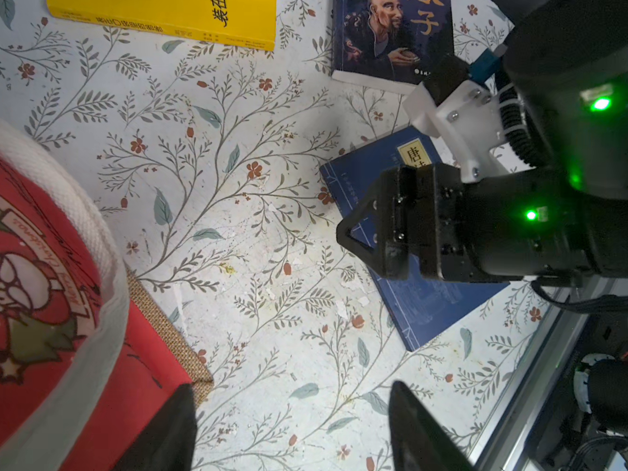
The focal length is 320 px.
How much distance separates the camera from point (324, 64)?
34.4 cm

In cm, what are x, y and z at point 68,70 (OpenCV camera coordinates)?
(-22.4, -14.1, 26.4)

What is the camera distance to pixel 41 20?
26.5cm

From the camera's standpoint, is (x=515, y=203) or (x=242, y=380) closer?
(x=515, y=203)

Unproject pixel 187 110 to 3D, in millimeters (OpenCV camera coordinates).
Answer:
(-122, -112, 290)

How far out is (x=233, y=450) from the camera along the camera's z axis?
254 millimetres

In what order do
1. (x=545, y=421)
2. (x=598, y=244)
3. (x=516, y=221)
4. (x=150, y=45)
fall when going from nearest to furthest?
(x=598, y=244) → (x=516, y=221) → (x=150, y=45) → (x=545, y=421)

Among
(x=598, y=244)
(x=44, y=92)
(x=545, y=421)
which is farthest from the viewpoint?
(x=545, y=421)

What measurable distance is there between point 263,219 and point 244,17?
19.7 cm

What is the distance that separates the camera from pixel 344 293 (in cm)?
30.4

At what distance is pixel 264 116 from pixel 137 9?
0.151 metres

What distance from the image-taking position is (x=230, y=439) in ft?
0.835

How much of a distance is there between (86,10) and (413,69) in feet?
1.093

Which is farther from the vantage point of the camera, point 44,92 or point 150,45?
point 150,45

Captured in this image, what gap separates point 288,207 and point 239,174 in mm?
55

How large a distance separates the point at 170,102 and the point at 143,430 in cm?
28.4

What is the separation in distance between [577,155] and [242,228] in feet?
0.764

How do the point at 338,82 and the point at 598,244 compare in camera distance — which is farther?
the point at 338,82

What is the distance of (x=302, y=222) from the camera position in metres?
0.304

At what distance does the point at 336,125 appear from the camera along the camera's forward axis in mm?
334

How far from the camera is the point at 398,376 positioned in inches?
11.99

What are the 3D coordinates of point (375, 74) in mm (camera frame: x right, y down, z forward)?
(65, -164, 343)

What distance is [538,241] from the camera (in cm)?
16.0
